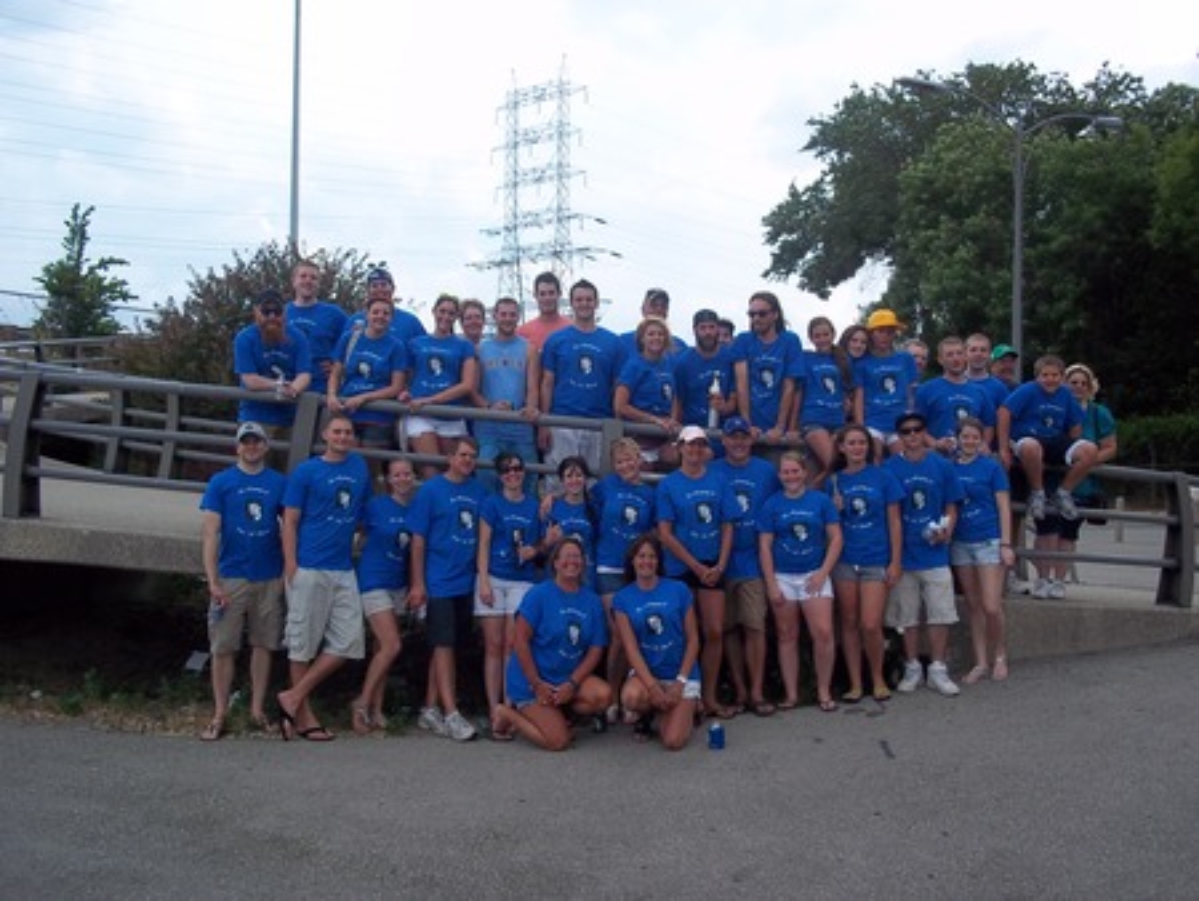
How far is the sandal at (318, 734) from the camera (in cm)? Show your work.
Edges: (298, 734), (334, 734)
Real size across the view ≈ 20.4 cm
Size in pixels = 334 - 298 = 36 px
Focal length ≈ 1250 px
Depth = focal length · real size / size in pixels = 1250 · 20.4 / 36 = 708.3 cm
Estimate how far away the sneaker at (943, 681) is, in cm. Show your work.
Edges: (932, 661), (953, 696)
Real size across the view ≈ 25.6 cm
Size in pixels = √((953 - 932)² + (696 - 661)²) = 41 px
Depth = focal length · real size / size in pixels = 1250 · 25.6 / 41 = 780.5 cm
